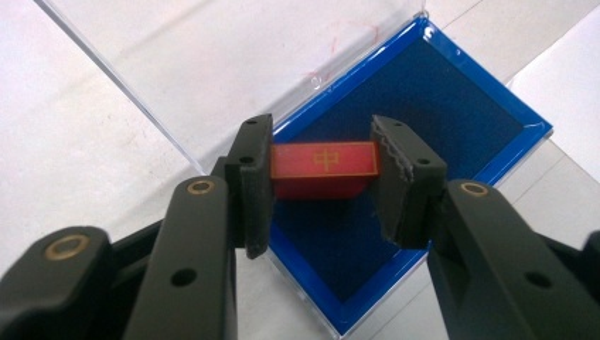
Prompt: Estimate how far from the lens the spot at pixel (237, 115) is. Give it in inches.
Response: 6.2 in.

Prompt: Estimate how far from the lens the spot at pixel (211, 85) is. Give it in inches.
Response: 6.4 in.

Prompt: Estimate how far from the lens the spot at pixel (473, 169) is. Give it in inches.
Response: 5.4 in.

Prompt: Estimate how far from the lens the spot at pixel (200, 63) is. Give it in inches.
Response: 6.6 in.

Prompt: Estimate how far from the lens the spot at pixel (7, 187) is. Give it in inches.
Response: 5.8 in.

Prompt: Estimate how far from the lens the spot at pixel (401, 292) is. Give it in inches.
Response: 5.3 in.

